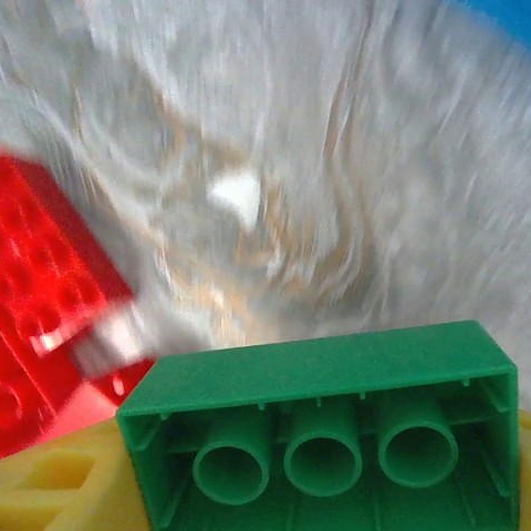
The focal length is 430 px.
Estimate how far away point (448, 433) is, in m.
0.069
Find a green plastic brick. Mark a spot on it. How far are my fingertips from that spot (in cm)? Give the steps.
Where the fingertips would meet: at (327, 429), depth ≈ 9.3 cm
Green plastic brick: at (381, 430), depth ≈ 7.2 cm
Forward = object depth - fingertip depth = 7.2 - 9.3 = -2.1 cm
Right of the fingertips ≈ 0.9 cm
Down from the fingertips ≈ -0.8 cm
Straight-line distance = √(forward² + right² + down²) = √((-2.1)² + 0.9² + (-0.8)²) = 2.4 cm
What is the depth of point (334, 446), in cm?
7.8
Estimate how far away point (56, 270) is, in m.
0.138
